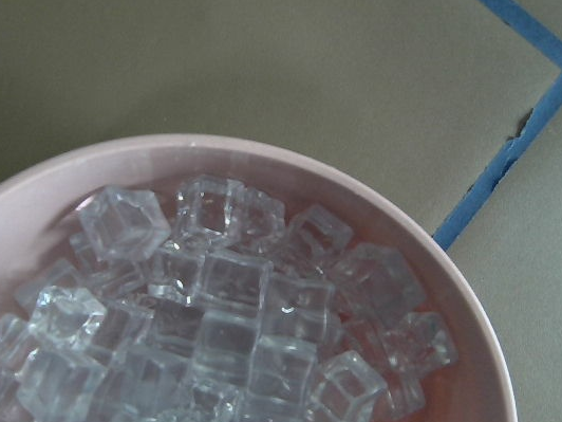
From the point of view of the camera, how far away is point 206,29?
0.23 metres

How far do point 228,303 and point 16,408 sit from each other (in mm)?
93

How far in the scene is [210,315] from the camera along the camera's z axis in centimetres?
18.4

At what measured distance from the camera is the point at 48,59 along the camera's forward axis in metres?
0.23

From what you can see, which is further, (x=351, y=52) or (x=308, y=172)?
(x=351, y=52)

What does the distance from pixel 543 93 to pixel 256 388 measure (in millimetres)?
194

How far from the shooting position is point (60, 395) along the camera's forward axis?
182 millimetres

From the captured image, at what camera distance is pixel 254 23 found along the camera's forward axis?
233 mm

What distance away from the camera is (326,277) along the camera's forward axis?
0.607 ft

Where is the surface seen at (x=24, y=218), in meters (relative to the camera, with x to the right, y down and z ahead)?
(-0.085, 0.002, 0.162)

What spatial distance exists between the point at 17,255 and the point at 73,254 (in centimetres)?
2.3

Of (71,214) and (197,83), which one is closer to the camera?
(71,214)

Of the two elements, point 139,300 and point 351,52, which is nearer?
point 139,300

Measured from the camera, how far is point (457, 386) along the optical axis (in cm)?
17.4

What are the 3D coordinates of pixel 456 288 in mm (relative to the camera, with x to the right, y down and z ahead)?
(52, 23, 145)

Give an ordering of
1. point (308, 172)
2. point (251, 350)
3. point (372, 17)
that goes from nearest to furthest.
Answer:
point (308, 172) → point (251, 350) → point (372, 17)

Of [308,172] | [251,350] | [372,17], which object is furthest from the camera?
[372,17]

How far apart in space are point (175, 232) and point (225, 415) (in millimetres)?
72

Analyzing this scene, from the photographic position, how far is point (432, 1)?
0.23 meters

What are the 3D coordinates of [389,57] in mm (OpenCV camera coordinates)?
(52, -74, 237)

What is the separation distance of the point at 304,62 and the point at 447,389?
6.13 inches

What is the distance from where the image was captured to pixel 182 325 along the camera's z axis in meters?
0.19

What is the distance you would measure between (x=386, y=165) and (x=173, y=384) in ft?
0.46
